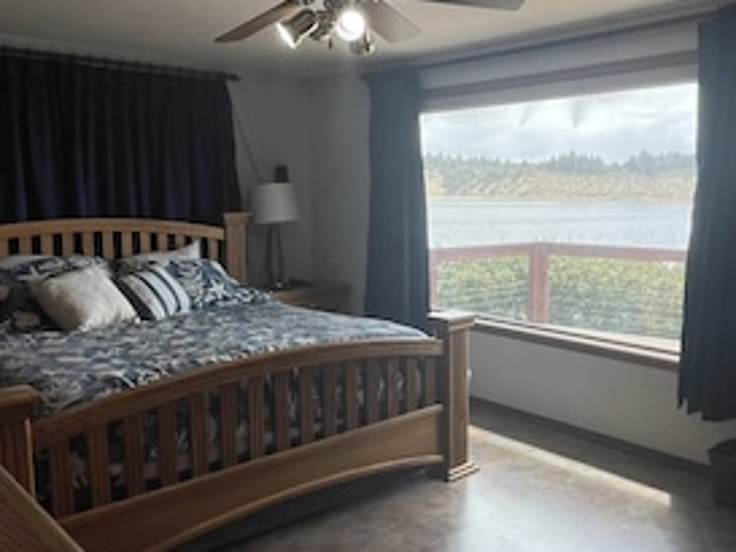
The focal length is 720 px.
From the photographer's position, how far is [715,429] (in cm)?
310

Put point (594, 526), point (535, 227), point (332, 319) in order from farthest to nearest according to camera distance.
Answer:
point (535, 227)
point (332, 319)
point (594, 526)

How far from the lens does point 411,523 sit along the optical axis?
283 centimetres

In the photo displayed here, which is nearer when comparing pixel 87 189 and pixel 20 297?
pixel 20 297

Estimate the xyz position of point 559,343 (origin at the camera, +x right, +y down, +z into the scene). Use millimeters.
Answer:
(1053, 365, 3781)

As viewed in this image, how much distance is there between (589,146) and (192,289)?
223cm

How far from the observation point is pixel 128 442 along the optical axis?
2383mm

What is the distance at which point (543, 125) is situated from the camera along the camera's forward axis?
3.94 metres

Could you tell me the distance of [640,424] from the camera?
11.2 ft

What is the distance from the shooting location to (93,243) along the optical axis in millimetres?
4218

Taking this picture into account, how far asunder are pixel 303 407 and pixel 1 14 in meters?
2.31

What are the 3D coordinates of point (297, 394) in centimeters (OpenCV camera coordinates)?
(-25, 46, 278)

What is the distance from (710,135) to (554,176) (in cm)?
109

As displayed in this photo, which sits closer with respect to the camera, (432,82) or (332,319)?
(332,319)

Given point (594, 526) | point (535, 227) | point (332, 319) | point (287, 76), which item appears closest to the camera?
point (594, 526)

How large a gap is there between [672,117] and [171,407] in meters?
2.56

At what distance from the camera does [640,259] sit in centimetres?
353

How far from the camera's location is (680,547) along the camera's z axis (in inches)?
100

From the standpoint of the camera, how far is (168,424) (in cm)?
247

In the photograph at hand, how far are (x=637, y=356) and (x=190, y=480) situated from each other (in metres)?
2.14

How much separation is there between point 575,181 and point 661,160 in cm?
56

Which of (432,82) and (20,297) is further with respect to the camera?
(432,82)

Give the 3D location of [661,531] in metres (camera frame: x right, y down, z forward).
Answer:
(1.15, 0.99, 2.67)
